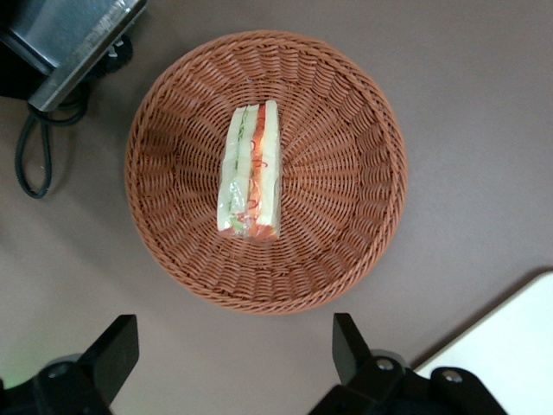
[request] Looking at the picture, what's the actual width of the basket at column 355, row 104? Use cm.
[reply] 29.0
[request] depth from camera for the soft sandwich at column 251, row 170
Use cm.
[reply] 29.7
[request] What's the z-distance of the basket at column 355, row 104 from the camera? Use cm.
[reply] 33.8
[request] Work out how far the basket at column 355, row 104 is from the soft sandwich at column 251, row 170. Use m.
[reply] 0.131
